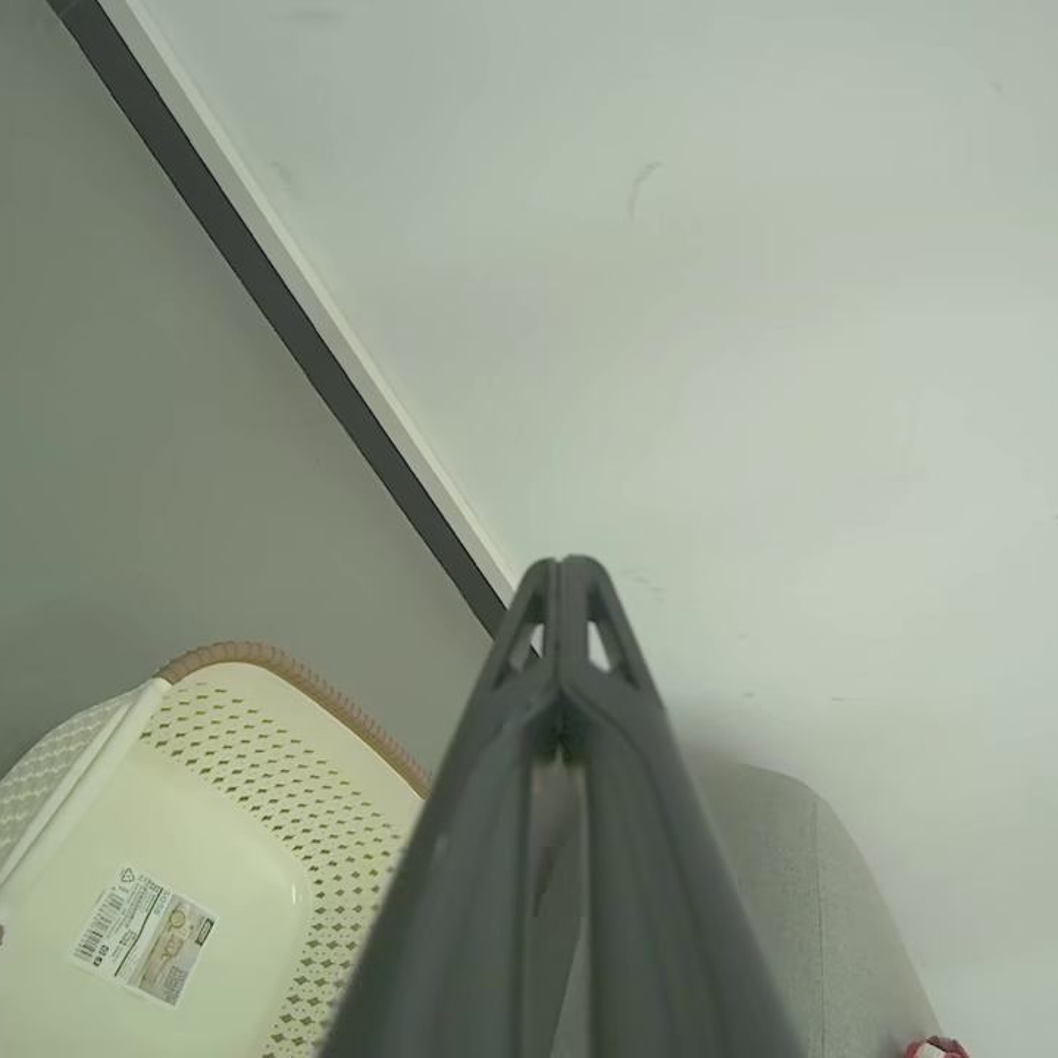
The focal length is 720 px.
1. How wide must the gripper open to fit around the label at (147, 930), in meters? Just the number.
0.076
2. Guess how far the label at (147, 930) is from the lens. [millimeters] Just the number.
446
